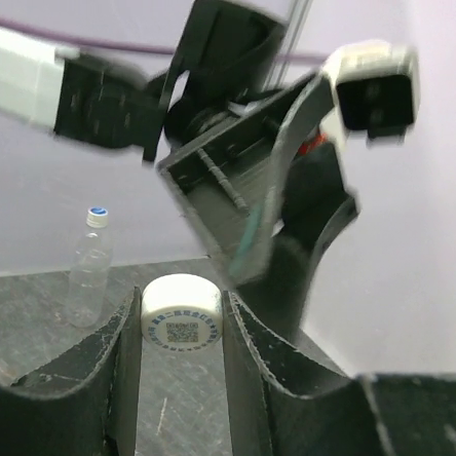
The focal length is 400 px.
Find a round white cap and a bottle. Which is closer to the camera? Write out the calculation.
Round white cap: pixel (181, 303), depth ≈ 13.0 cm
Bottle: pixel (93, 251), depth ≈ 63.6 cm
Depths: 13.0 < 63.6
Closer to the camera: round white cap
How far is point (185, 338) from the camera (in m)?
0.14
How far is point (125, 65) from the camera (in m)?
0.29
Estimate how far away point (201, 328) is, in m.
0.14
